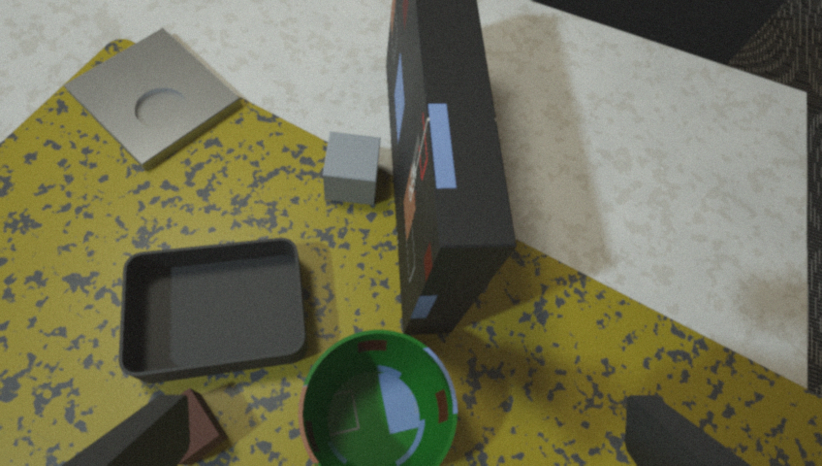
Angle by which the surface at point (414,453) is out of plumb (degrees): 19
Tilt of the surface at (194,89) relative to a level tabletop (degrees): 0
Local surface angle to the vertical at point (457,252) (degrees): 0
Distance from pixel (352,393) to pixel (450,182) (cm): 14.7
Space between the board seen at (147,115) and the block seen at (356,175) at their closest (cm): 7.3
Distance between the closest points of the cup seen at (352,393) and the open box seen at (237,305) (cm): 1.8
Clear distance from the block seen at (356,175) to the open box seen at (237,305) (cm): 4.2
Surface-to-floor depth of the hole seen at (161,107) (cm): 0.4
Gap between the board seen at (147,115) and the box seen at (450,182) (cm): 10.0
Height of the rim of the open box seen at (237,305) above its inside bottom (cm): 2.3
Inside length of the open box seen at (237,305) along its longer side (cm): 8.8
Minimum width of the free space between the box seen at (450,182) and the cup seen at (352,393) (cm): 1.3
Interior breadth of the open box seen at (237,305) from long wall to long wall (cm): 6.3
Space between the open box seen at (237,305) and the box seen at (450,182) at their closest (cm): 5.5
